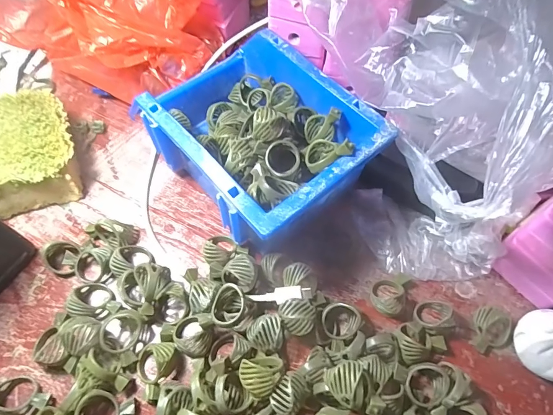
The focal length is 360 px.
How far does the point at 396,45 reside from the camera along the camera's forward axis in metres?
0.242

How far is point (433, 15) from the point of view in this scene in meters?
0.214

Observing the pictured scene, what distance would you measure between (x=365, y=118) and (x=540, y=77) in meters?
0.103

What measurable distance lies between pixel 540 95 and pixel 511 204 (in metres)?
0.053

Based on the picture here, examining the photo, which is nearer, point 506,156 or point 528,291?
point 506,156

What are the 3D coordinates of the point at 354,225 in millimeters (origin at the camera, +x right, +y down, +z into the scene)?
(63, 15, 294)

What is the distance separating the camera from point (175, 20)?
31.3cm

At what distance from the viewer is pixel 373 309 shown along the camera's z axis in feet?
0.871

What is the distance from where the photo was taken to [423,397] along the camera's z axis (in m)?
0.232

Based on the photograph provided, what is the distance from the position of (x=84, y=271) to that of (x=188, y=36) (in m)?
0.216

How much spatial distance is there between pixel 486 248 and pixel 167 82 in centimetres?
30.0

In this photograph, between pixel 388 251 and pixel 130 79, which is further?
pixel 130 79

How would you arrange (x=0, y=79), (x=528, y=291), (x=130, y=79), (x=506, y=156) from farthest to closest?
(x=0, y=79) > (x=130, y=79) > (x=528, y=291) > (x=506, y=156)

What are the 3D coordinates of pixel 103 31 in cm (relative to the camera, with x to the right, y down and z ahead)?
(-14.0, -14.1, 29.2)

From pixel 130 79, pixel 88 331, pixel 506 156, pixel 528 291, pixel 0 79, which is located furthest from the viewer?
pixel 0 79

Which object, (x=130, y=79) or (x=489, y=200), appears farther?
(x=130, y=79)

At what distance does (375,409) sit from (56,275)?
0.240 m

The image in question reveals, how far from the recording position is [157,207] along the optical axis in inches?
11.89

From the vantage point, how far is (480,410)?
21.9cm

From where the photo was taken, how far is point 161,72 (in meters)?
0.325

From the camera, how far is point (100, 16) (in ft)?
0.960

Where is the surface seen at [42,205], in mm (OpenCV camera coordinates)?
(-192, -1, 297)

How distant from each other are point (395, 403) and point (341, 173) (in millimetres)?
145
